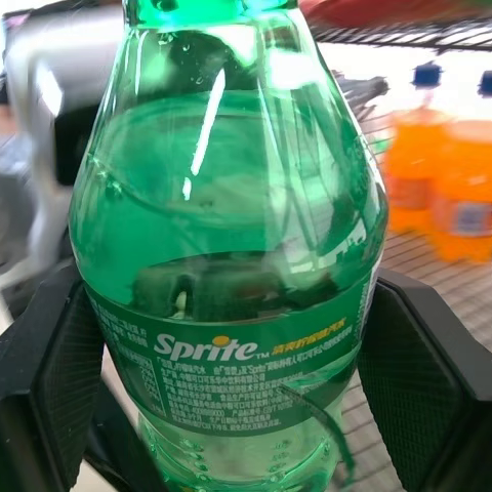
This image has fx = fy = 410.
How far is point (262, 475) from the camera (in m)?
0.085
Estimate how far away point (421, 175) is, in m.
0.356
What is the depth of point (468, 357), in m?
0.062
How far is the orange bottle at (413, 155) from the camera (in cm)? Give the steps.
True size ≈ 15.4 cm
Edge pixels: (401, 231), (429, 63)
Size in pixels = √((429 - 401)² + (231 - 63)²) = 170 px
Distance = focal length · true size / size in pixels = 410 · 15.4 / 170 = 37.1 cm
